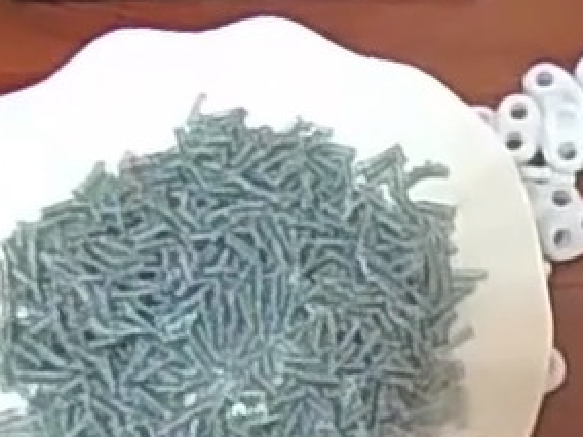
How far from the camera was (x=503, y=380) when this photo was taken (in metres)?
0.376

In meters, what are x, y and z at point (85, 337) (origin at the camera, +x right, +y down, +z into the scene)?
(-0.058, 0.034, 0.393)

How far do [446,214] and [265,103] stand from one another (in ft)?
0.225

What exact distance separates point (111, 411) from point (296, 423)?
0.051 metres

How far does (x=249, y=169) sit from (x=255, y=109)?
0.078 feet

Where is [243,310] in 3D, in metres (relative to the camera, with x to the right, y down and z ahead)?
(-0.014, 0.027, 0.398)

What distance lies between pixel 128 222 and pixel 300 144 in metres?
0.057

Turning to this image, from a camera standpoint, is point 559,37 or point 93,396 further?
point 559,37

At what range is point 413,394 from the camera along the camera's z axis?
37.9 centimetres

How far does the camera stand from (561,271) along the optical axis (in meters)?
0.407

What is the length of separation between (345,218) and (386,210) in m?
0.012

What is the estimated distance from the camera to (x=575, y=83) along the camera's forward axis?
0.432m

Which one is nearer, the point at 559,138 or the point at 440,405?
the point at 440,405

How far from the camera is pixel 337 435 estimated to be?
1.246 feet

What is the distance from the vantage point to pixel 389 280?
39.5 centimetres

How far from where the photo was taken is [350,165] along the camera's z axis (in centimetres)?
41.3

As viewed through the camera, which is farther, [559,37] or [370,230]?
[559,37]

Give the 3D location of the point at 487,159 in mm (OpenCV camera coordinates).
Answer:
(58, -18, 406)

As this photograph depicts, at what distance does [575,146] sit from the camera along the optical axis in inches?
16.38

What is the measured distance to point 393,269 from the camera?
0.396m

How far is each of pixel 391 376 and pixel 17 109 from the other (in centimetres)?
14.0
